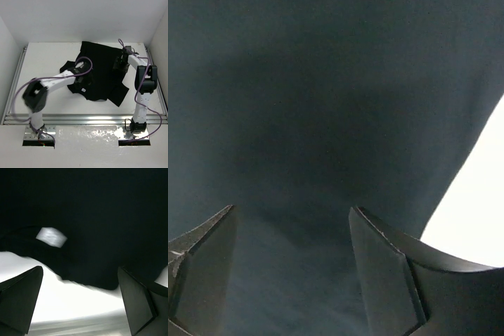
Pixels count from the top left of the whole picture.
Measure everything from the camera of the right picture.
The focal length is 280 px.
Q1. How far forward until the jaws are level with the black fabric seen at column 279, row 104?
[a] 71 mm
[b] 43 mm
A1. b

